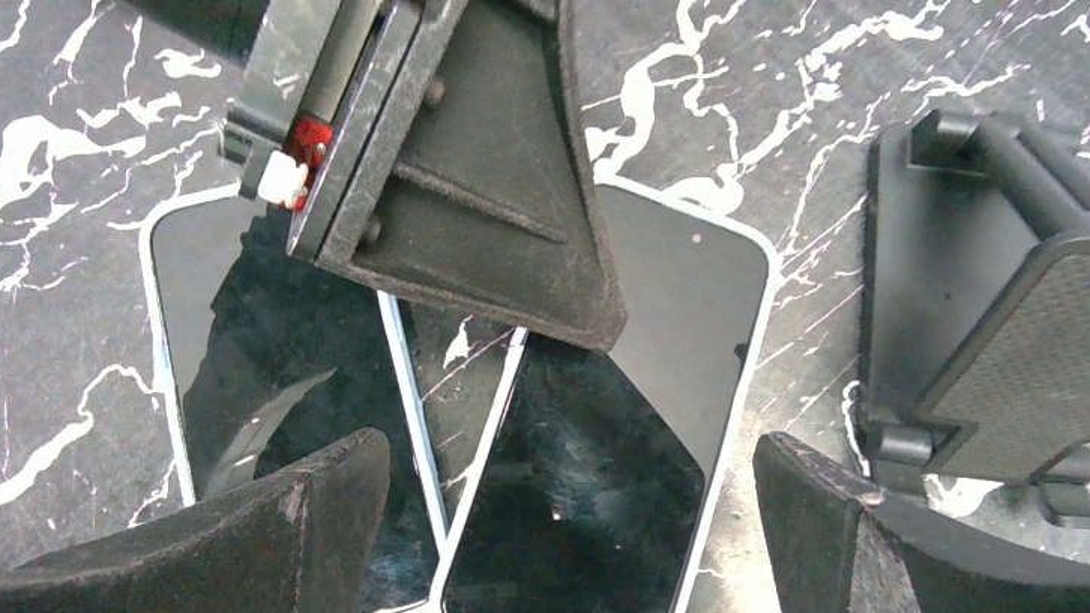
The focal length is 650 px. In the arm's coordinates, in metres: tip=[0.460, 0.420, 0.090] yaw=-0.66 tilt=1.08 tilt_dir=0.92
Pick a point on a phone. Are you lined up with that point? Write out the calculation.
Phone: at (568, 567)
Going straight down, the gripper lands at: (576, 462)
Error right in the picture ≈ -0.003 m
Error up in the picture ≈ -0.032 m
Picture right, in the arm's axes = (cos(yaw), sin(yaw)) = (cos(-0.66), sin(-0.66)) = (0.790, -0.613)
Picture up, in the arm's axes = (-sin(yaw), cos(yaw)) = (0.613, 0.790)
Move = error right × picture right + error up × picture up = -0.003 × (0.790, -0.613) + (-0.032) × (0.613, 0.790) = (-0.022, -0.023) m
New position = tip + move = (0.460, 0.420) + (-0.022, -0.023) = (0.438, 0.397) m
Length of the move = √((-0.022)² + (-0.023)²) = 0.032 m
Lined up (within 0.02 m)? 0.032 ≥ 0.02, so no
